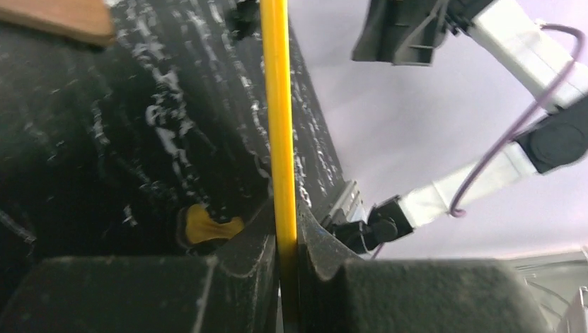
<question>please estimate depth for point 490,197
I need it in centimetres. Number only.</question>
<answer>72.3</answer>
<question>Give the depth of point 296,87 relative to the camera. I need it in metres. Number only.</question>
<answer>0.655</answer>
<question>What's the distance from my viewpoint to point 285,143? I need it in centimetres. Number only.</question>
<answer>8.5</answer>
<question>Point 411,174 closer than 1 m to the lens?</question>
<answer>Yep.</answer>
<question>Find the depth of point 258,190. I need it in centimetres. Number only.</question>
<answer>40.4</answer>
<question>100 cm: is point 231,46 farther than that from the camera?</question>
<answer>Nope.</answer>
